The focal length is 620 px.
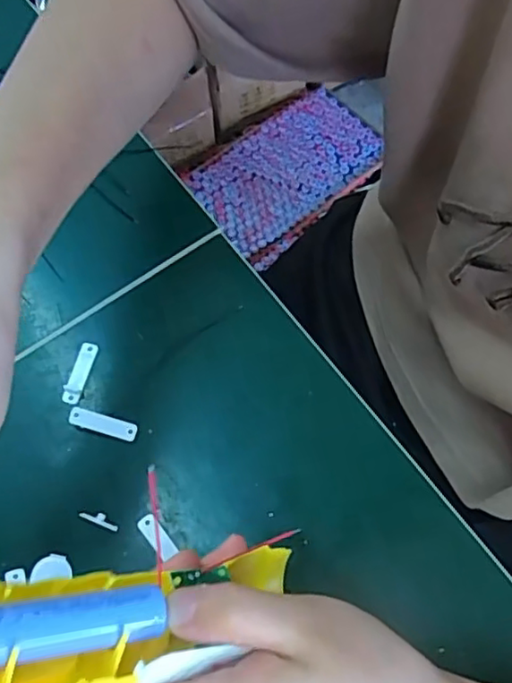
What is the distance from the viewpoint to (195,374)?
35.4 centimetres

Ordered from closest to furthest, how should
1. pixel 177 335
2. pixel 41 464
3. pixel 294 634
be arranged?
1. pixel 294 634
2. pixel 41 464
3. pixel 177 335

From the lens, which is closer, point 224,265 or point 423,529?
point 423,529

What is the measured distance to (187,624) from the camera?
0.210 meters

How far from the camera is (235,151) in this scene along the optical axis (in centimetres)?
122.5

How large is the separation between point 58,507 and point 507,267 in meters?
0.251

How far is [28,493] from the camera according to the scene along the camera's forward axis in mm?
319

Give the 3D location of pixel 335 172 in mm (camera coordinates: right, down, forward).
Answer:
(150, -320, 1206)

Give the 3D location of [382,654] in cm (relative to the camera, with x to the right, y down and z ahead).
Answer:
(4.5, 11.4, 22.1)

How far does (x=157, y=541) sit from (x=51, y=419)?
8.9 cm

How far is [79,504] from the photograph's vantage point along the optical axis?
12.61 inches

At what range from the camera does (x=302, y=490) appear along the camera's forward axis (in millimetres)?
334

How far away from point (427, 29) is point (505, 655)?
278mm

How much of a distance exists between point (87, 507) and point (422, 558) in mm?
177

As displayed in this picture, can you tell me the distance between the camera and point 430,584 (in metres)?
0.315

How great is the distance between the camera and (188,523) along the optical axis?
32.1 centimetres

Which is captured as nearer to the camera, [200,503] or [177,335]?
[200,503]

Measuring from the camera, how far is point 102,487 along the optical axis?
1.067 ft

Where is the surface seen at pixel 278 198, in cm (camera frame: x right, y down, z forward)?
(4.1, -26.9, 119.3)

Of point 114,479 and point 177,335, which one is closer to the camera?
point 114,479

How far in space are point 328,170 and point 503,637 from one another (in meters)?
1.023

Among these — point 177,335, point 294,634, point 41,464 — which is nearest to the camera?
point 294,634

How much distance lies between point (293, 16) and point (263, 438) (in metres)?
0.208
